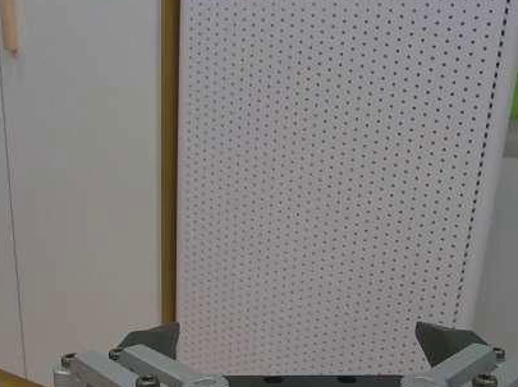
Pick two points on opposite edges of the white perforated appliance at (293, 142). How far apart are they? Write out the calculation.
Actual size ~ 54.2 cm
Opposite edges: (180, 142), (503, 143)
Size in pixels = sqrt((503 - 180)**2 + (143 - 142)**2) = 323 px
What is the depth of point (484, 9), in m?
0.68
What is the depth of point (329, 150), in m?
0.81
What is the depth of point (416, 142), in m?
0.76
